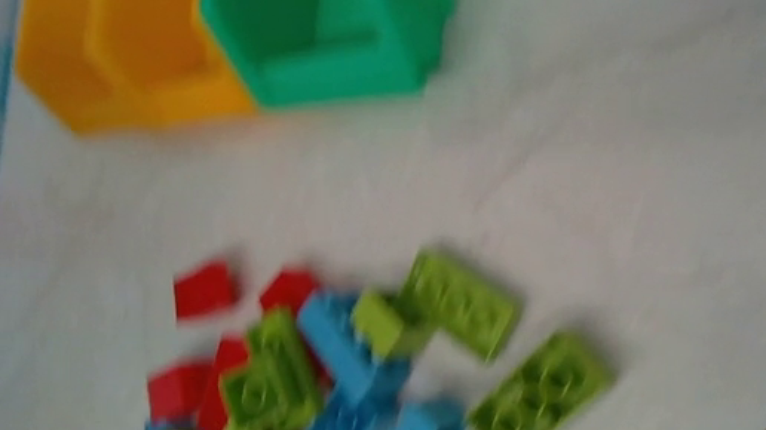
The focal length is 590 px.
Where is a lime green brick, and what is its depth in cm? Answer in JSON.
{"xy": [561, 377], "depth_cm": 25.4}
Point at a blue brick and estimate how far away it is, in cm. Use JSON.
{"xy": [364, 378], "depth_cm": 29.4}
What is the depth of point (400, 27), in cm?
28.2
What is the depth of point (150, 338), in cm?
45.3
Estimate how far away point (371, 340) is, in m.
0.295
